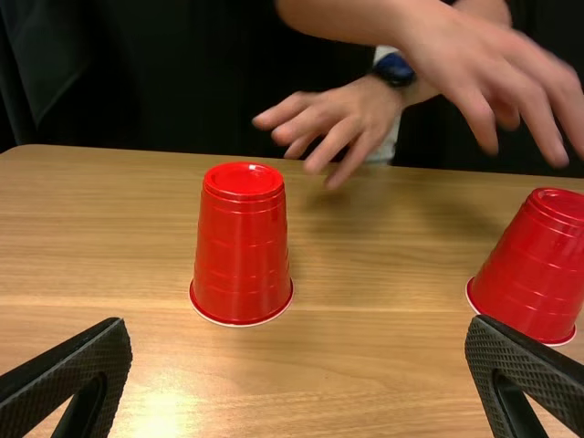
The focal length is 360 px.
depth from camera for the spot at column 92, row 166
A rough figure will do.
53 centimetres
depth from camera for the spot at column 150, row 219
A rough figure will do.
42 centimetres
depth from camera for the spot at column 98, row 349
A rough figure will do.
7 centimetres
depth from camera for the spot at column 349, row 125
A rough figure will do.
35 centimetres
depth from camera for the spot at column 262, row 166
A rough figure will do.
30 centimetres
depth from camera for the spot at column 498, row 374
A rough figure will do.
7 centimetres
